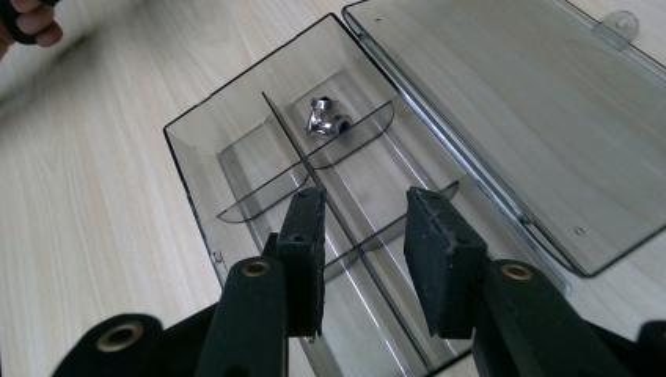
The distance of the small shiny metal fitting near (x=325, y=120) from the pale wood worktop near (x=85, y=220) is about 20 cm.
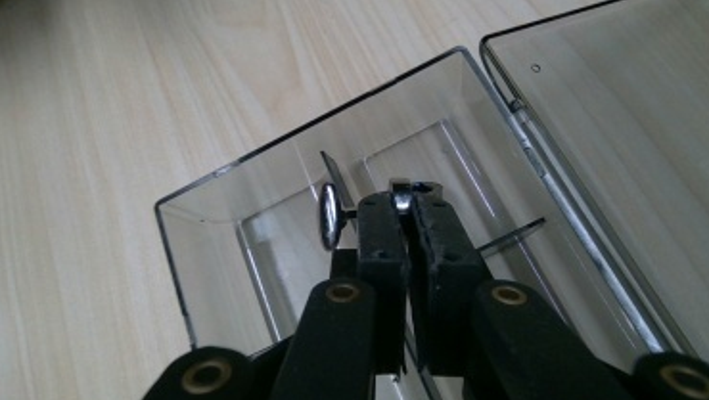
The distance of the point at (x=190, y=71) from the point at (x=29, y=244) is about 12 cm.
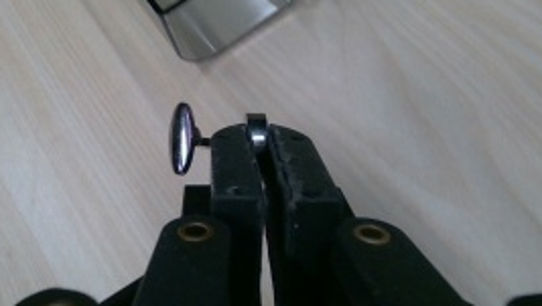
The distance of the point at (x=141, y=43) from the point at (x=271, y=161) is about 11 cm.
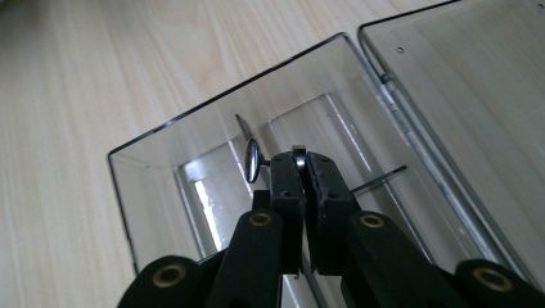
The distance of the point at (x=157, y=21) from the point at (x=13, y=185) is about 16 cm.
